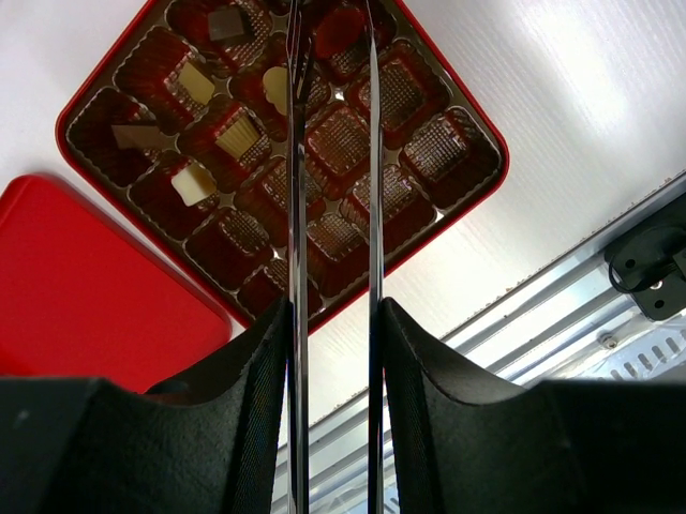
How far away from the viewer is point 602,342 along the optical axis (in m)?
0.314

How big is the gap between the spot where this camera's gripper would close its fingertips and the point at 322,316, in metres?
0.109

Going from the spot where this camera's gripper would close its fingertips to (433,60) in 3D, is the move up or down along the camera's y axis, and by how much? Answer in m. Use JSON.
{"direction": "up", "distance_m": 0.115}

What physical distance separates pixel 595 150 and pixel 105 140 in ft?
0.993

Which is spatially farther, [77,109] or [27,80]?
[27,80]

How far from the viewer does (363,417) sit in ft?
1.147

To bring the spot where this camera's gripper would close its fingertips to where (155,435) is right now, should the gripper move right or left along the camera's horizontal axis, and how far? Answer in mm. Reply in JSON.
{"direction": "left", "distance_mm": 16}

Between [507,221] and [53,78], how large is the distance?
0.311 metres

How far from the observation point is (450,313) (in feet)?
1.025

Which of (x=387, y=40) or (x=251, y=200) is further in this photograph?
(x=251, y=200)

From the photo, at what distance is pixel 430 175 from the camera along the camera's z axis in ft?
0.874

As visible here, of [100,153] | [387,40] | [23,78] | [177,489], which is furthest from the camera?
[23,78]

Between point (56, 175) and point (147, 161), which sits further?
point (56, 175)

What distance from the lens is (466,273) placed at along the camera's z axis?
300 mm

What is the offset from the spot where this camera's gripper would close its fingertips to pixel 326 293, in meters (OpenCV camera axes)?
(-0.007, 0.003, 0.109)

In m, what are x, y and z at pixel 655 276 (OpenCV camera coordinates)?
(0.211, 0.012, 0.281)

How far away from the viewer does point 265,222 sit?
25.3 centimetres

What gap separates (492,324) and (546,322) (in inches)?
1.55

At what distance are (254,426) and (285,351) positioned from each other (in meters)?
0.045

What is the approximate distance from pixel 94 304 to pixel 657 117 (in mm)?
412

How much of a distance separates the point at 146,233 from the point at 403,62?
0.584 ft

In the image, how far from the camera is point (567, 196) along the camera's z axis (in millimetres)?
277

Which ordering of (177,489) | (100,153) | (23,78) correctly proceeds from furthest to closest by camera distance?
(23,78), (100,153), (177,489)

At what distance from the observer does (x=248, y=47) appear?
0.240 meters

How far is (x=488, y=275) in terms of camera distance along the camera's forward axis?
300mm

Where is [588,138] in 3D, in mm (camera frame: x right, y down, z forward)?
(155, -76, 263)

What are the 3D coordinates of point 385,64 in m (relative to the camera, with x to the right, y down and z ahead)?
(0.024, -0.115, 0.247)
